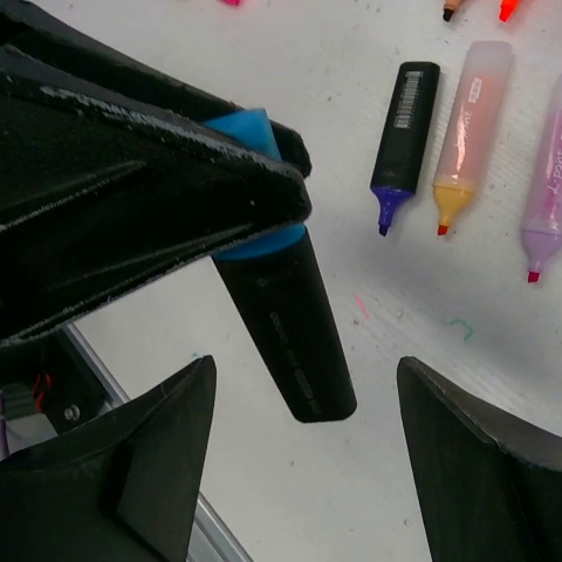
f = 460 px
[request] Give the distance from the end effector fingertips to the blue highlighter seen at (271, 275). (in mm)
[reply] The fingertips are 36 mm from the blue highlighter seen at (271, 275).
